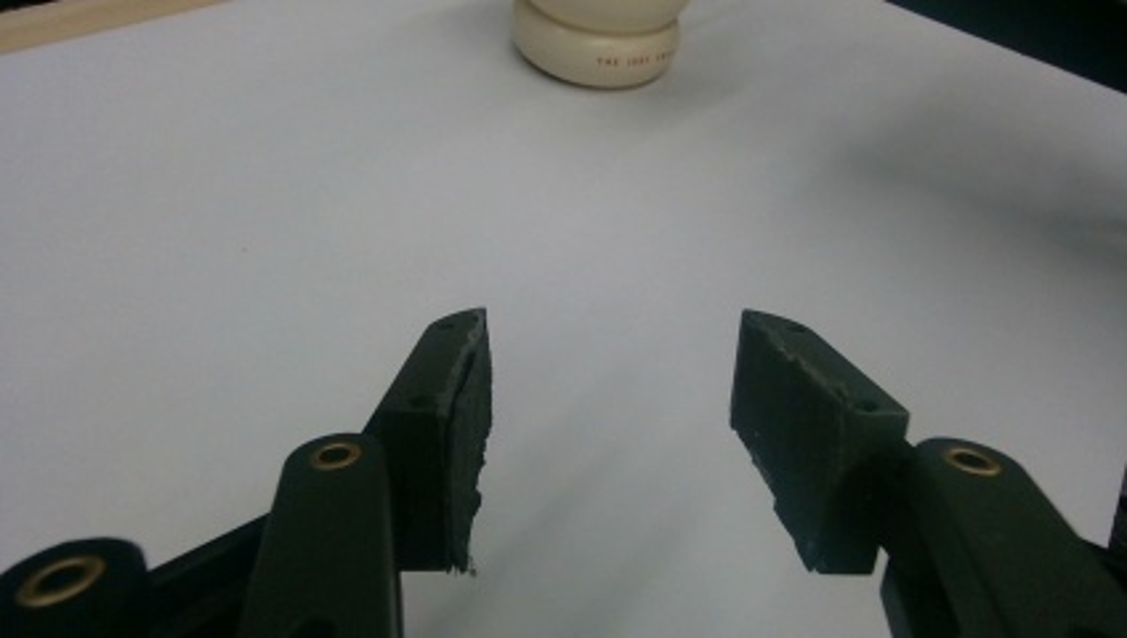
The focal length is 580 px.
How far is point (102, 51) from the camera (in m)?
0.303
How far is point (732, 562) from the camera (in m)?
0.181
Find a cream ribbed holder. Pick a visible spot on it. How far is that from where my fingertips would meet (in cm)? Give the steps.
Where the fingertips would meet: pixel (612, 357), depth ~ 11.4 cm
Cream ribbed holder: pixel (599, 43), depth ~ 31.2 cm
Forward = object depth - fingertip depth = 31.2 - 11.4 = 19.8 cm
Right of the fingertips ~ 1.0 cm
Down from the fingertips ~ -15.7 cm
Total distance = sqrt(forward**2 + right**2 + down**2) = sqrt(19.8**2 + 1.0**2 + (-15.7)**2) = 25.3 cm
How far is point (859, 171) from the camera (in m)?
0.318
